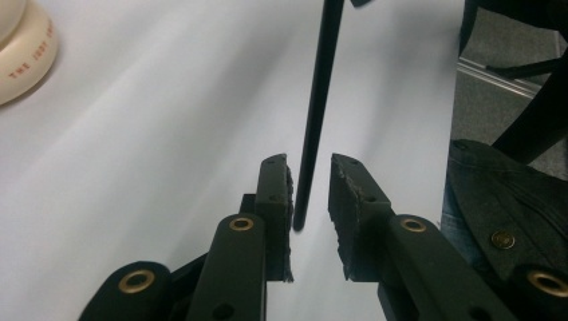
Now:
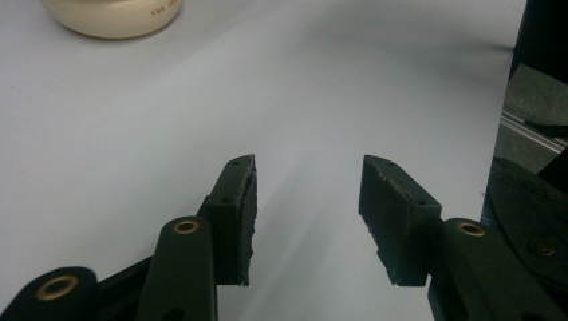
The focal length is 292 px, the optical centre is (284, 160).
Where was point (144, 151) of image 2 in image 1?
[33, 261]
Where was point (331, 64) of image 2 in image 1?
[254, 88]
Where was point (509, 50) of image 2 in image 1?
[453, 26]
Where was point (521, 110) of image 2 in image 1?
[482, 55]
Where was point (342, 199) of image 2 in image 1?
hidden
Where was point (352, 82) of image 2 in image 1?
[281, 106]
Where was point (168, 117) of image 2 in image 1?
[60, 205]
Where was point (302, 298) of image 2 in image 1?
out of view
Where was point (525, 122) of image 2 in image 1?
[487, 67]
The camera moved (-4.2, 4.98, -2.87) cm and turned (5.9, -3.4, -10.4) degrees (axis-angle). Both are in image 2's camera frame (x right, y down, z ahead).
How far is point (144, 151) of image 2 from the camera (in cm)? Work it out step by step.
Match in image 1: (33, 261)
Lens distortion: small
Corrected for the turn = (33, 261) rotated by (-5.9, 3.4, 10.4) degrees = (38, 244)
Parallax in x = 38 − 144 = -106 px
Pixels from centre = 38 − 284 = -246 px
Depth = (focal length × move right − pixels from centre × move ahead) ÷ parallax = (292 × (-4.2) − (-246) × (-2.87)) ÷ (-106) = (-1226.4 − 706.02) ÷ (-106) = -1932.42 ÷ (-106) = 18.2 cm
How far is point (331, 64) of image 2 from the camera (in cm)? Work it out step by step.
Match in image 1: (254, 88)
Lens distortion: small
Corrected for the turn = (254, 88) rotated by (-5.9, 3.4, 10.4) degrees = (282, 117)
Parallax in y = 117 − 64 = 53 px
Pixels from centre = 117 − 160 = -43 px
Depth = (focal length × move down − pixels from centre × move ahead) ÷ parallax = (292 × 4.98 − (-43) × (-2.87)) ÷ 53 = (1454.16 − 123.41) ÷ 53 = 1330.75 ÷ 53 = 25.1 cm
